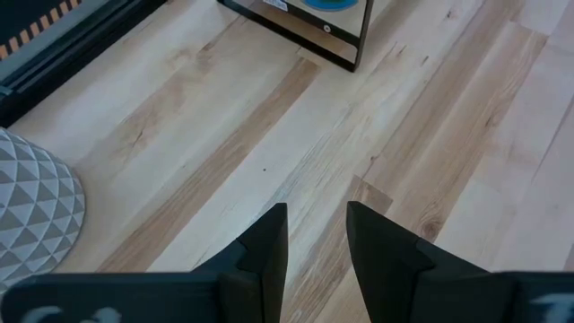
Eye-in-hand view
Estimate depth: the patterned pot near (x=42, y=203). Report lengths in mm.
215
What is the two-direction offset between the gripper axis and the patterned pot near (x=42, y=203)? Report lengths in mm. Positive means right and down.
(-195, 45)
